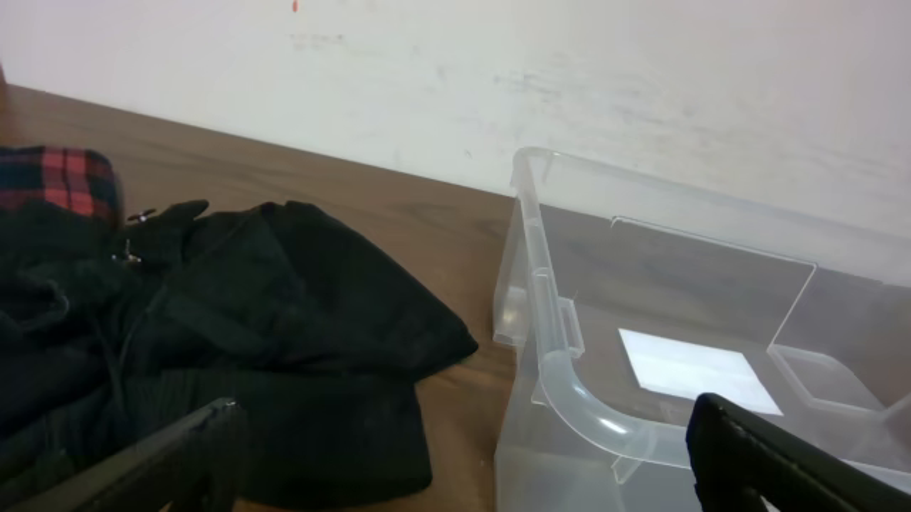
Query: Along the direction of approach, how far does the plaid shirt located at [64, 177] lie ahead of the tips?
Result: 10.4 in
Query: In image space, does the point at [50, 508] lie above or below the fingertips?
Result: below
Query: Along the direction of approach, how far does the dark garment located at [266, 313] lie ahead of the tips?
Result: 5.2 in
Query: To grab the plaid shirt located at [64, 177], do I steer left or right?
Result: left
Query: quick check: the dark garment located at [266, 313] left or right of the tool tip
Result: left
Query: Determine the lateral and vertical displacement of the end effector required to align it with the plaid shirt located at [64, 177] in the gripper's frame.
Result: 11.7 in left, 1.0 in down
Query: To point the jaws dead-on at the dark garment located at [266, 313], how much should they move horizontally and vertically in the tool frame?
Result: 3.9 in left, 2.4 in down
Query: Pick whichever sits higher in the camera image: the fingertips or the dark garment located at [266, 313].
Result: the dark garment located at [266, 313]
